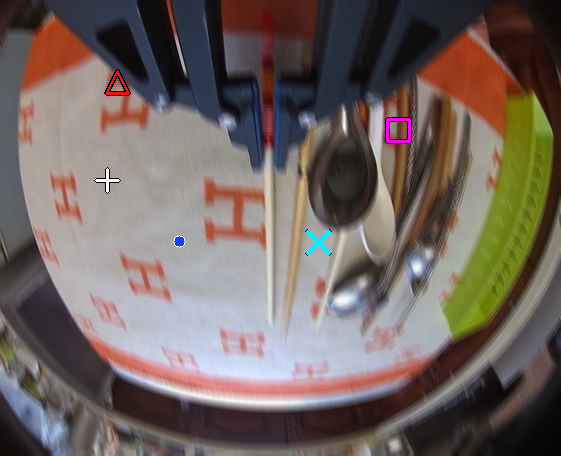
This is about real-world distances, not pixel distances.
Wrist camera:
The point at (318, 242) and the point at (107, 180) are 17.1 cm apart.
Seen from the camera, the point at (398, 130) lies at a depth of 12.1 cm.
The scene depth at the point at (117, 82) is 10.2 cm.
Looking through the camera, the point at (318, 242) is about 15.3 cm away.
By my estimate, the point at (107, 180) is 13.1 cm from the camera.
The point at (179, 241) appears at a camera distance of 15.1 cm.
